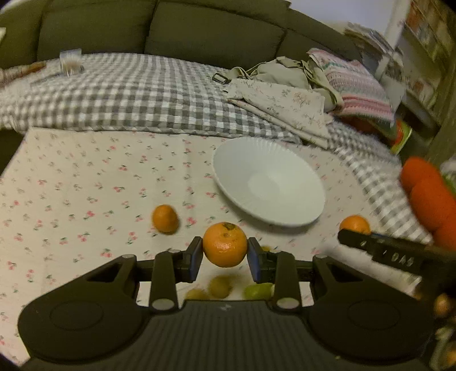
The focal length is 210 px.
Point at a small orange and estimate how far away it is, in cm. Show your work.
Pixel: (224, 240)
Opposite edges: (224, 222), (224, 267)
Size in pixels = 267 - 222 = 45 px
Actual size: about 3.3 cm
Depth = focal length * actual size / size in pixels = 210 * 3.3 / 45 = 15.4 cm
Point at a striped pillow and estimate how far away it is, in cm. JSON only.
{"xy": [364, 98], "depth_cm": 59.3}
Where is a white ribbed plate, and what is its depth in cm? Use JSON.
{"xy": [268, 181], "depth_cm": 40.5}
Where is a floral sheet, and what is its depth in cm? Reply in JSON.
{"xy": [79, 197], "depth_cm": 27.6}
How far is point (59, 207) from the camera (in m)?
0.250
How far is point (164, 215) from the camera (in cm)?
26.5
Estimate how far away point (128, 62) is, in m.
0.598
